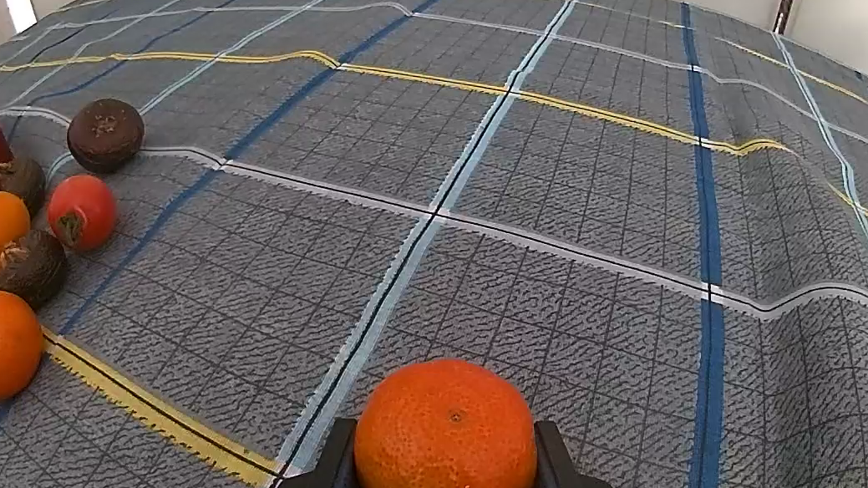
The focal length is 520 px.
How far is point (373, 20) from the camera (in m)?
0.34
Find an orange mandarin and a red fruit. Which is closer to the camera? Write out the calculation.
Orange mandarin: at (445, 450), depth ≈ 9.8 cm
Red fruit: at (81, 211), depth ≈ 16.2 cm
Compare the depths: 9.8 < 16.2
Answer: orange mandarin
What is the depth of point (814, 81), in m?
0.33
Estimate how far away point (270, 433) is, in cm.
13.1
